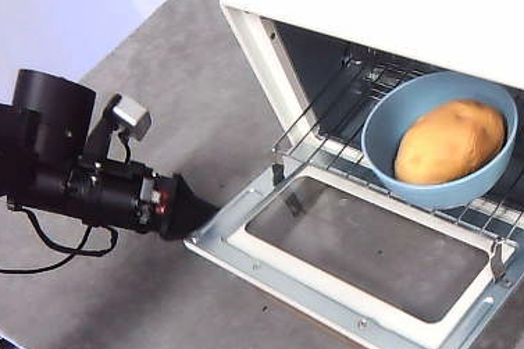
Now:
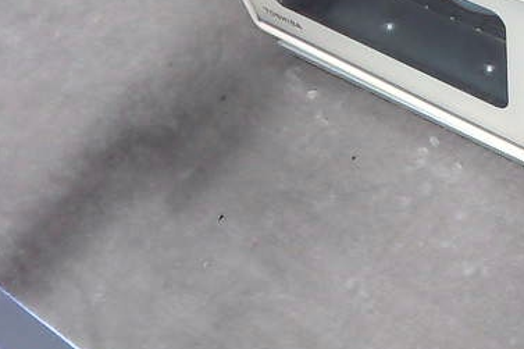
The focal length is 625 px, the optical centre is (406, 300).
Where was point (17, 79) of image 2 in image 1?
hidden
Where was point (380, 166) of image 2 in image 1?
[403, 259]
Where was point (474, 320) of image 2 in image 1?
out of view
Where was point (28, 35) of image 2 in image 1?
hidden
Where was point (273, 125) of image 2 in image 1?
[309, 230]
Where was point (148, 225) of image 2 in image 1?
[200, 318]
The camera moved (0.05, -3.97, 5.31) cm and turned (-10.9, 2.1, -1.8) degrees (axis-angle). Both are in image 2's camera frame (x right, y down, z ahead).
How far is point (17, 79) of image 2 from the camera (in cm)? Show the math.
In image 1: hidden, so can't triangulate
Estimated depth ≈ 62.5 cm
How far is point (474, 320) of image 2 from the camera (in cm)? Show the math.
In image 1: out of view, so can't triangulate
Estimated depth ≈ 46.0 cm
